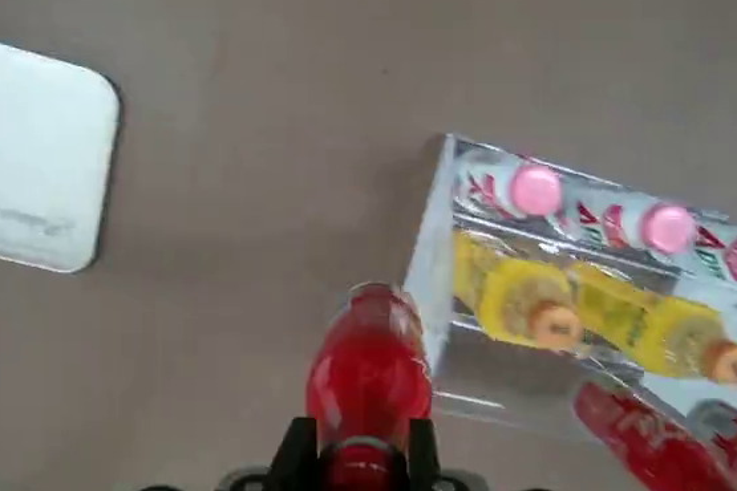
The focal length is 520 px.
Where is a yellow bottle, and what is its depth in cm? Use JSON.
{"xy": [673, 336], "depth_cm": 37.2}
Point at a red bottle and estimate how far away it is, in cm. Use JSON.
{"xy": [661, 455], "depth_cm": 35.2}
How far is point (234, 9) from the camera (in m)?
0.537
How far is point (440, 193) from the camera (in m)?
0.556
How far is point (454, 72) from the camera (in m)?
0.572
